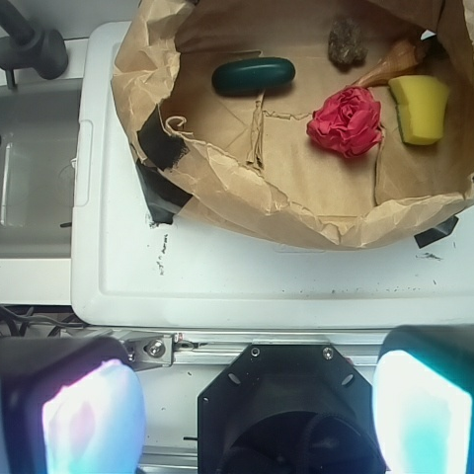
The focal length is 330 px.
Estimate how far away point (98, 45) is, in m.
0.304
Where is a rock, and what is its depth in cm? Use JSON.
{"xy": [347, 44], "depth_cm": 26.8}
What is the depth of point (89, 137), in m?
0.296
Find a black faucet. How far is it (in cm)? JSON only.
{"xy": [39, 53], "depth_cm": 29.2}
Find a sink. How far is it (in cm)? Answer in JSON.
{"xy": [2, 167], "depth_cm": 37.9}
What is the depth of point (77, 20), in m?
0.301
